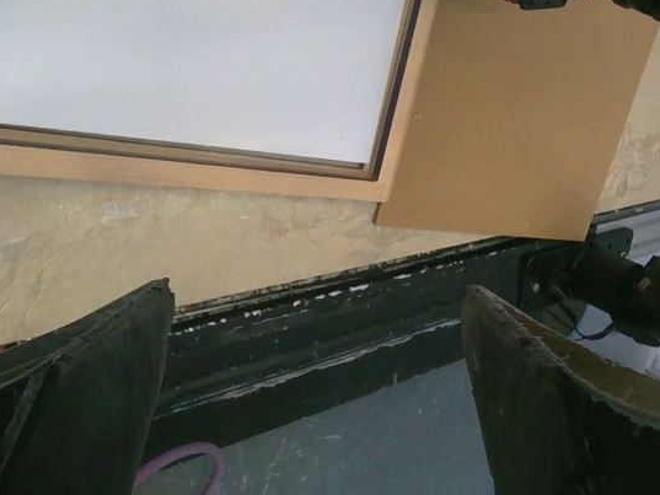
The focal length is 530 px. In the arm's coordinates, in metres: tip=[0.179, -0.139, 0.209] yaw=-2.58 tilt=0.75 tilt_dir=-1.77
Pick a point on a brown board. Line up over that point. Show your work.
Brown board: pixel (531, 74)
Going straight down, the gripper lands at: (149, 157)
Error right in the image ≈ 0.330 m
Error up in the image ≈ 0.032 m
Image right, in the arm's axes = (cos(yaw), sin(yaw)) = (cos(-2.58), sin(-2.58)) = (-0.846, -0.533)
Image up, in the arm's axes = (-sin(yaw), cos(yaw)) = (0.533, -0.846)
Move = error right · image right + error up · image up = 0.330 · (-0.846, -0.533) + 0.032 · (0.533, -0.846) = (-0.262, -0.203) m
Goal = tip + move = (0.179, -0.139) + (-0.262, -0.203) = (-0.083, -0.342) m
Length of the move = √((-0.262)² + (-0.203)²) = 0.331 m
Lined up before moving (within 0.02 m)? 0.331 ≥ 0.02, so no
